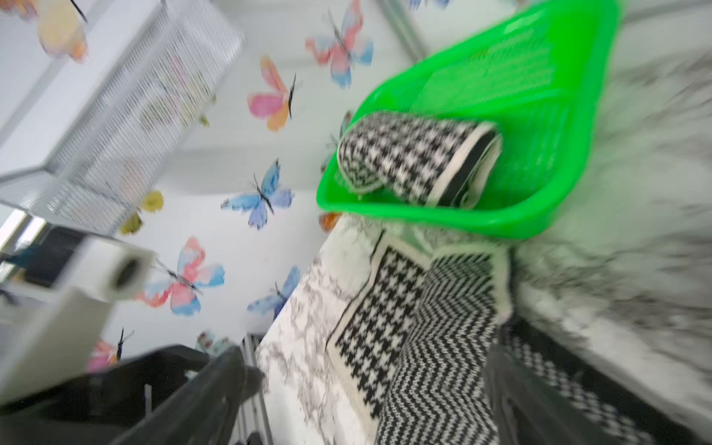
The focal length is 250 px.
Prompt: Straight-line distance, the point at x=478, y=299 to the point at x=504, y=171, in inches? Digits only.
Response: 6.8

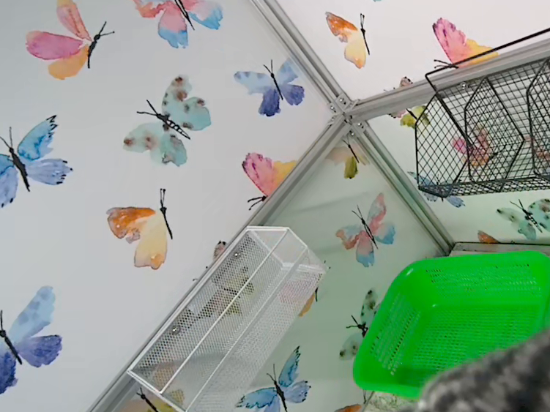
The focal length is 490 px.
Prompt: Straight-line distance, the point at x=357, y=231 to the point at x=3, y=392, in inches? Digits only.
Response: 24.0

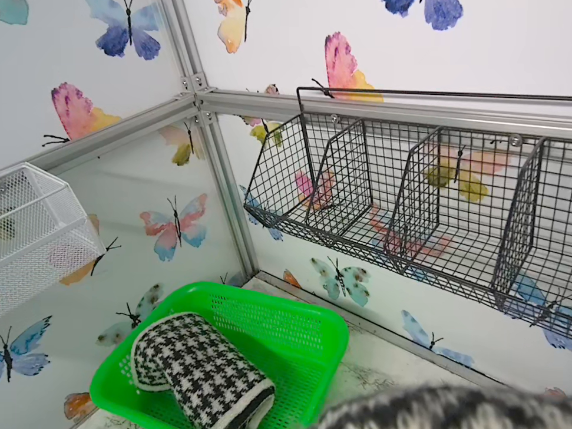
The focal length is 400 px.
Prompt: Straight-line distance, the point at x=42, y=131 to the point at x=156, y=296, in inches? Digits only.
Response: 14.0

